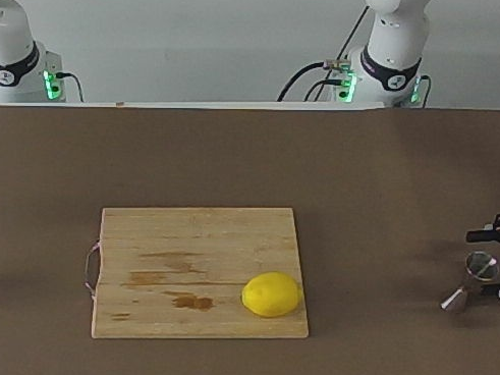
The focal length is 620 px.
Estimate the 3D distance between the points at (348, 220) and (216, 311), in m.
0.304
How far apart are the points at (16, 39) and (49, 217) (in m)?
0.400
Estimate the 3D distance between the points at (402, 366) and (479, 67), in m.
1.401
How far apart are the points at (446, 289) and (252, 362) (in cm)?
34.3
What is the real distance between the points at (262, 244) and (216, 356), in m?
0.209
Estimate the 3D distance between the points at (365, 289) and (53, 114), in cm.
68.1
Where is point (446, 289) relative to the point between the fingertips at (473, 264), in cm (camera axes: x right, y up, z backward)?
-0.2, -4.7, -8.9
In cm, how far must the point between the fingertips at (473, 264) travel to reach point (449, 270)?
11.1
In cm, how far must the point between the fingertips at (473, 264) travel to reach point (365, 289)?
17.0
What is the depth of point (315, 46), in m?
1.912
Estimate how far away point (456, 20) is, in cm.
184.1
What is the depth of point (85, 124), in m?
1.225
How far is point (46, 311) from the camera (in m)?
0.981
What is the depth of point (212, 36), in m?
1.868
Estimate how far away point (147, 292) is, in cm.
98.2
